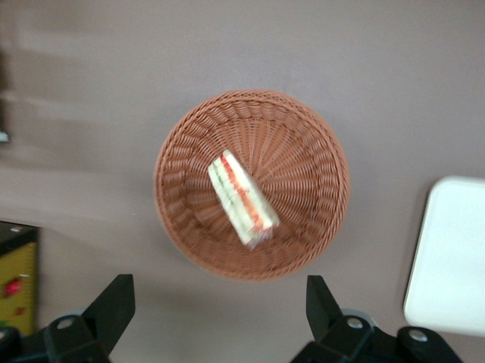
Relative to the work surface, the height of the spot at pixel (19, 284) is 1.8 in.
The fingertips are 13.3 in off the work surface.
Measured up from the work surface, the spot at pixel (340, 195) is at 2.3 in.
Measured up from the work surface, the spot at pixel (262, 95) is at 2.3 in.
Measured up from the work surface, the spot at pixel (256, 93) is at 2.3 in.
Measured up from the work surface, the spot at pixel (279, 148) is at 0.6 in.
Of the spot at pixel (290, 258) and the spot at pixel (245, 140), the spot at pixel (245, 140) is lower.
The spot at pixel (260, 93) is 2.3 in above the work surface.
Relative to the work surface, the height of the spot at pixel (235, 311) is 0.0 in.
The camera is 19.2 in above the work surface.
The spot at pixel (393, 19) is 0.0 in above the work surface.
